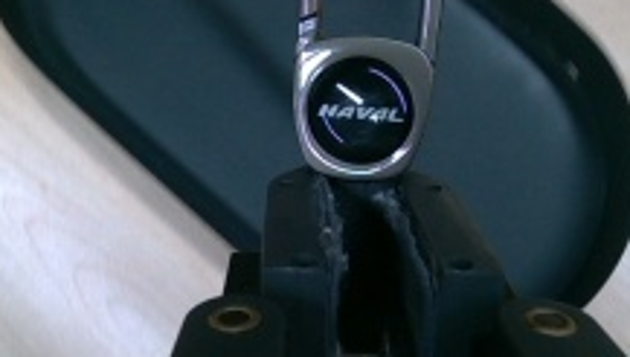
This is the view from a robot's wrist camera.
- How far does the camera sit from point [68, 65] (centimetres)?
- Point [68, 65] is at a depth of 27.8 cm.
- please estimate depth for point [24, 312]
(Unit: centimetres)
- Relative to the camera, point [24, 312] sits at a depth of 26.9 cm.
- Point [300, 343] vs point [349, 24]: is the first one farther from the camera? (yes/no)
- No
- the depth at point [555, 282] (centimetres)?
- Point [555, 282] sits 26.4 cm from the camera.
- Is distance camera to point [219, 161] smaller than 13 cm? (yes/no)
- No
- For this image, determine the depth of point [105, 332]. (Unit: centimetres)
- The depth of point [105, 332] is 26.7 cm.
